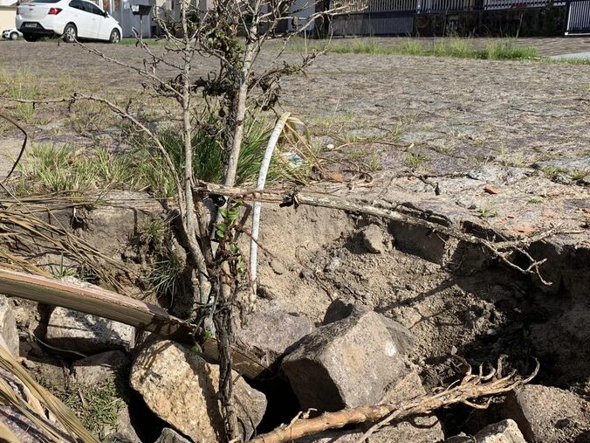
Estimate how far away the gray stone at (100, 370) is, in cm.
260.7
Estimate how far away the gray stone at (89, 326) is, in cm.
264.8
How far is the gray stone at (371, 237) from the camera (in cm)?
309.8
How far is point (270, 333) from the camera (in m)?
2.666
